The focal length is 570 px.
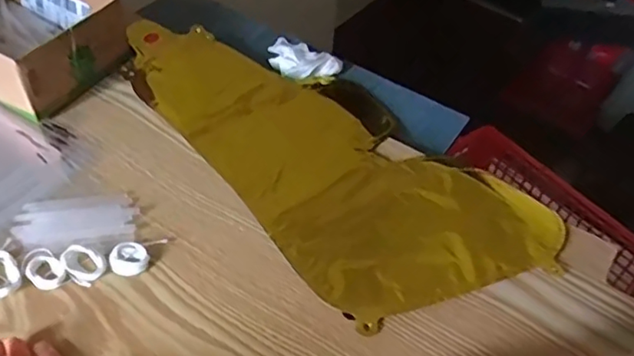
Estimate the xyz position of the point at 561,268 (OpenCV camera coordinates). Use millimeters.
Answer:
(193, 72, 453)

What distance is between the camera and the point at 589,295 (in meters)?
0.443

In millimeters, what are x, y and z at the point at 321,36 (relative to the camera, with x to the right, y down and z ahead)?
(16, -448, 1818)

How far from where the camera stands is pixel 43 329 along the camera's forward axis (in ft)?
1.296

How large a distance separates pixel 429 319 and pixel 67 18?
1.559 ft

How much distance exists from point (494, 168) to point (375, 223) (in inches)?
22.49

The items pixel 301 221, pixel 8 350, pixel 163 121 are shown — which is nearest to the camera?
pixel 8 350

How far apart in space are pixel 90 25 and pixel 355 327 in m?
0.375

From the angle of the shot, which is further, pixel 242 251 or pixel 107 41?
pixel 107 41

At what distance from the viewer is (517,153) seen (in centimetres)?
96.3

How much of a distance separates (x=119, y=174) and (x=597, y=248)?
411mm

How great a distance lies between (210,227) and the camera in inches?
18.25

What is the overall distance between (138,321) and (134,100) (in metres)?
0.240

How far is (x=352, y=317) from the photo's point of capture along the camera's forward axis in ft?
1.359

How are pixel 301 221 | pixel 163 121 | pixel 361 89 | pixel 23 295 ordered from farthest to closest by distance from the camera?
1. pixel 361 89
2. pixel 163 121
3. pixel 301 221
4. pixel 23 295

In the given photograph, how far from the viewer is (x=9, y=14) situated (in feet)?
1.956

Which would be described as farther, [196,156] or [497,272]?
[196,156]

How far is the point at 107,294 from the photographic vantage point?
0.419 meters

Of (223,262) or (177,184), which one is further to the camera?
(177,184)

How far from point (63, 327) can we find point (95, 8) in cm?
32.5

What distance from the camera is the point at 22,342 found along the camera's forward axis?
0.381m

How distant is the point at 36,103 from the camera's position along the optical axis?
0.517m

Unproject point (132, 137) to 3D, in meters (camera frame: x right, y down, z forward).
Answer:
(-0.169, -0.037, 0.525)
